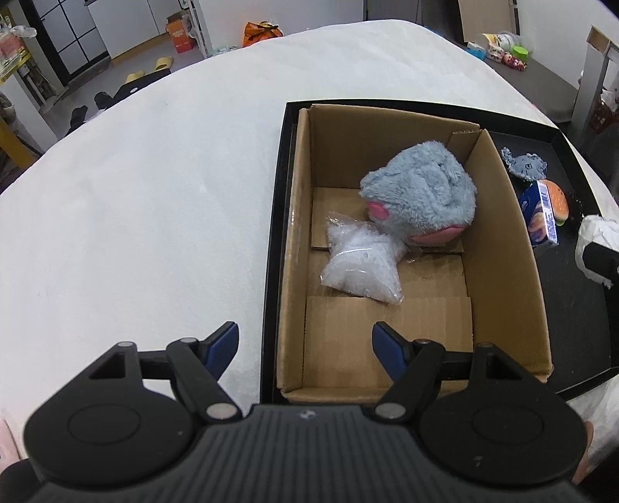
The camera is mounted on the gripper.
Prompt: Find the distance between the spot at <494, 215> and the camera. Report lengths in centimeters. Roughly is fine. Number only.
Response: 18

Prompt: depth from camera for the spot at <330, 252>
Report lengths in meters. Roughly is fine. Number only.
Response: 0.23

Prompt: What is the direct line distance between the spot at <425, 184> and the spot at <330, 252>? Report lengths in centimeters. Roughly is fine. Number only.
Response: 9

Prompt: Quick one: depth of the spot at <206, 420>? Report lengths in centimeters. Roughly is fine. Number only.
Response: 5

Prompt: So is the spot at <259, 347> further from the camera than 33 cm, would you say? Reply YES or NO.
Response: NO

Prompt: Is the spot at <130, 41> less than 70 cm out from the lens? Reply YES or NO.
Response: NO

